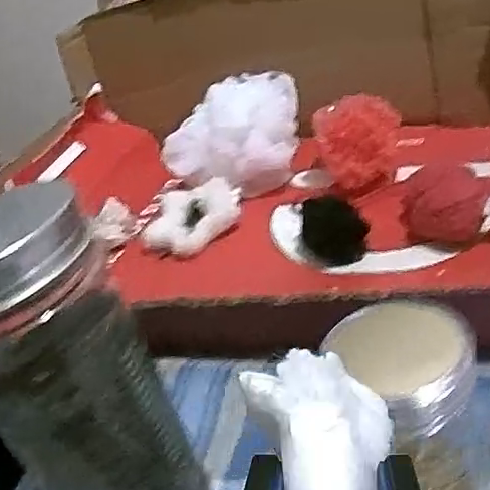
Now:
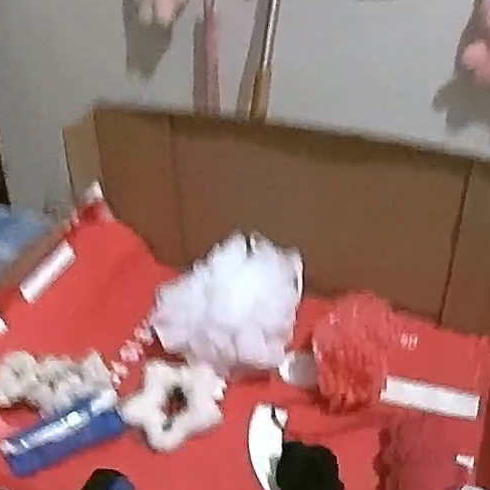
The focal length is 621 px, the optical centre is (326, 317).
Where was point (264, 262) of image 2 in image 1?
[256, 83]
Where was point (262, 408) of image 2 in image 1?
[282, 207]
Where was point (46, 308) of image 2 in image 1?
[64, 186]
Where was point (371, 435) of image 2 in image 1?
[392, 202]
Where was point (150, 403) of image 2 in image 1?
[170, 222]
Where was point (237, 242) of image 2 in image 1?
[229, 80]
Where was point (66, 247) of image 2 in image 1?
[75, 141]
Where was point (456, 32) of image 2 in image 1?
out of view
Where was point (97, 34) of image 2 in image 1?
hidden
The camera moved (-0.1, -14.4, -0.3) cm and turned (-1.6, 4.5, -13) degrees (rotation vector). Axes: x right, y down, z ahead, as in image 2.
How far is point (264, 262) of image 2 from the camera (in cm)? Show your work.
In image 1: (256, 83)
Lens distortion: too large to triangulate
Depth by eye ~ 38.7 cm
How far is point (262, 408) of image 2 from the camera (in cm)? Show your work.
In image 1: (282, 207)
Lens distortion: small
With the camera's turn undone = (282, 207) rotated by (1.6, -4.5, 13) degrees = (261, 176)
Disparity in y = 176 - 408 = -232 px
Pixels from centre = 176 - 317 = -141 px
Depth = (focal length * move down - pixels from centre * move ahead) / disparity = (621 * (-14.4) - (-141) * (-0.3)) / (-232) = (-8942.4 - 42.3) / (-232) = -8984.7 / (-232) = 38.7 cm
